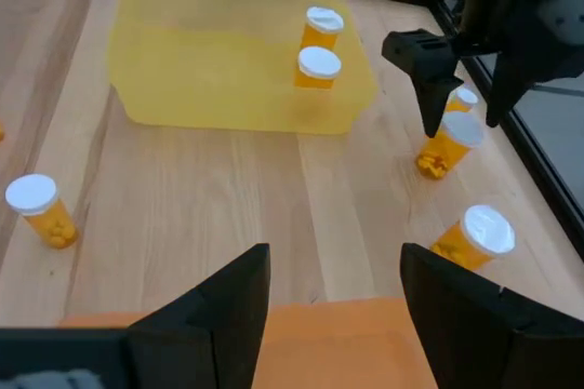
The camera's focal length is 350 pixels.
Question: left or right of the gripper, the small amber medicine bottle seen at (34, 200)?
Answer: Left

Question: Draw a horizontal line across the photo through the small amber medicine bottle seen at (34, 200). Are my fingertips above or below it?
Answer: Below

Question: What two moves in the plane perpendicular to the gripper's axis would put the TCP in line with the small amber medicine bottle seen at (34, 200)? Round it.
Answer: Left 17 centimetres and down 2 centimetres

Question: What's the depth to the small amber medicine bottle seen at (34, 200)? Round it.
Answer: 21 centimetres

